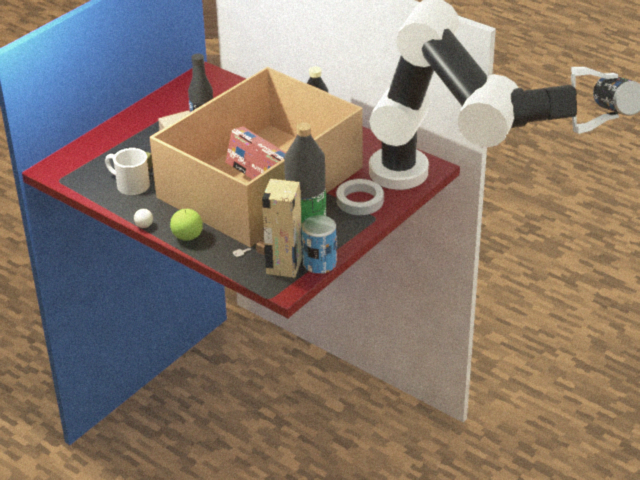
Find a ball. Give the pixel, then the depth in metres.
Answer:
(143, 218), 3.039 metres

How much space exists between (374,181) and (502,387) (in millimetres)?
1066

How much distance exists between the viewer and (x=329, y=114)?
3219 millimetres

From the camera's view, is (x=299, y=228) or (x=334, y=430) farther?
(x=334, y=430)

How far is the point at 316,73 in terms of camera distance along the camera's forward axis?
3221 mm

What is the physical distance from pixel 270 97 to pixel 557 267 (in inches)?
58.36

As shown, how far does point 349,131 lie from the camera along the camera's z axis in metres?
3.134

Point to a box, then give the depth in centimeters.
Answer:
(251,153), 311.9 centimeters

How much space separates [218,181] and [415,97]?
0.486 m

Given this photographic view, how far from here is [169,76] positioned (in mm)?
3560

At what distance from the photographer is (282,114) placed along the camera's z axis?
3336 millimetres

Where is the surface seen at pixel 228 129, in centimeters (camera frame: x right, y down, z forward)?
(-22.2, -26.9, 326.3)

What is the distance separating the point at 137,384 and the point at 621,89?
5.962ft

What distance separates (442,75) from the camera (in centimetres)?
287.1

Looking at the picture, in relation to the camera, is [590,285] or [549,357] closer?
[549,357]

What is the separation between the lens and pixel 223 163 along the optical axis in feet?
10.698

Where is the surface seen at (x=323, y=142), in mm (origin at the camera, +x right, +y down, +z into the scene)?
(8, -223, 3067)

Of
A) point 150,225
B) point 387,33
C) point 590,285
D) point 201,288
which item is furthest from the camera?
point 590,285

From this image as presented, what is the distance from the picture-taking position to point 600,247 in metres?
4.500
